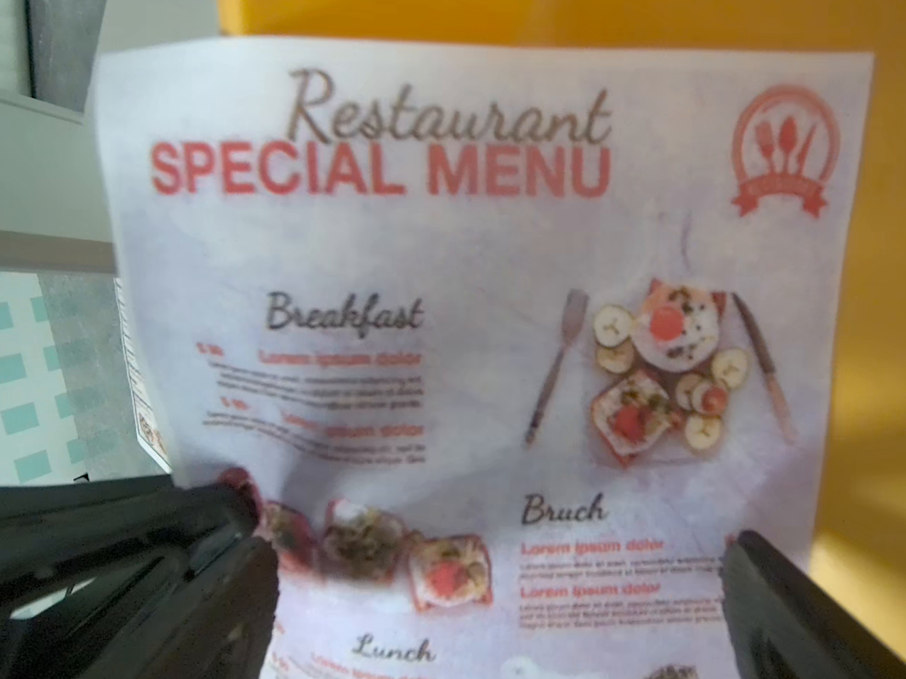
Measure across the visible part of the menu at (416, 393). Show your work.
True span ~ 14.1 cm
Endpoints: (143, 386), (828, 405)
Span in pixels = sqrt((828 - 143)**2 + (405 - 386)**2) = 685 px
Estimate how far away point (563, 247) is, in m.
0.088
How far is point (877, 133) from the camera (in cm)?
8.5
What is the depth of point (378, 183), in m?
0.084
